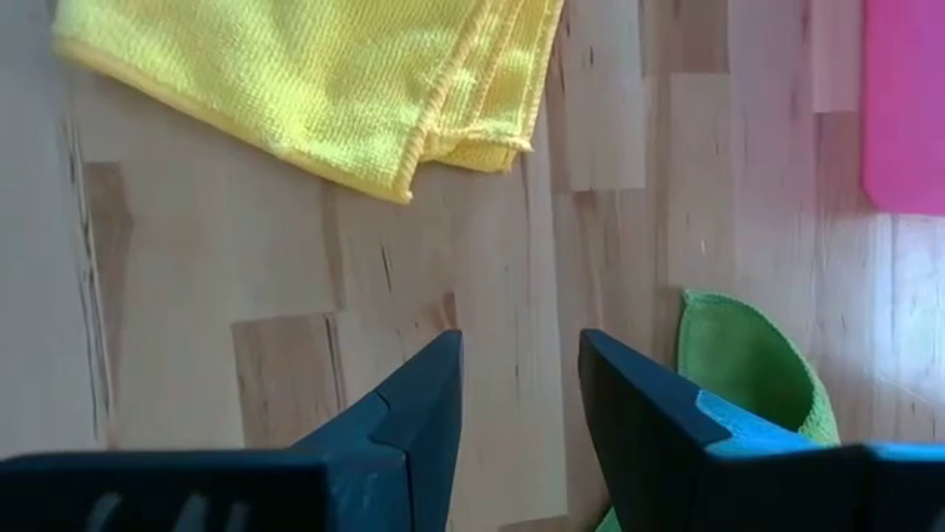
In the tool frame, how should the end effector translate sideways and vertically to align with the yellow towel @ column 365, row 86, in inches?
2.1 inches to the left; 2.2 inches up
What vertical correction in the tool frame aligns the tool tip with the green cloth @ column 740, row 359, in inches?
2.4 inches down
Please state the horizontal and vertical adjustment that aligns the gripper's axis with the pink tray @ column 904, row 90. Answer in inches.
6.9 inches to the right; 2.2 inches up
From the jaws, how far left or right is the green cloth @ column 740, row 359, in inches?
4.3 inches to the right
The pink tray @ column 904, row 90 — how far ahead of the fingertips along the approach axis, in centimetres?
approx. 12.7 centimetres
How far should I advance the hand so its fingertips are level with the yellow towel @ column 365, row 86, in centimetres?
approx. 10.3 centimetres
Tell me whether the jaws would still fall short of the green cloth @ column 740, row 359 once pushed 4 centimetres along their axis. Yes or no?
yes
